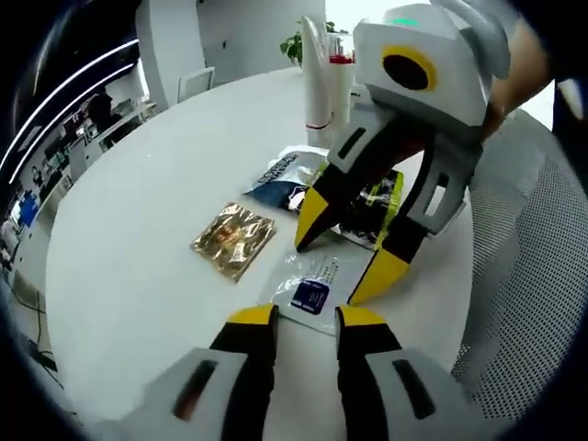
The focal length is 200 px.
What's the depth to the gold foil sachet located at (x=234, y=240)?
=> 168 mm
Is the tall white bottle located at (x=317, y=73) nearer than 300 mm to the camera or not?
=> yes
Give me the range from the camera to the dark blue label located at (x=310, y=288).
=> 136 mm
How much distance separates the camera from the white round table located at (x=137, y=266)?
=> 151 mm
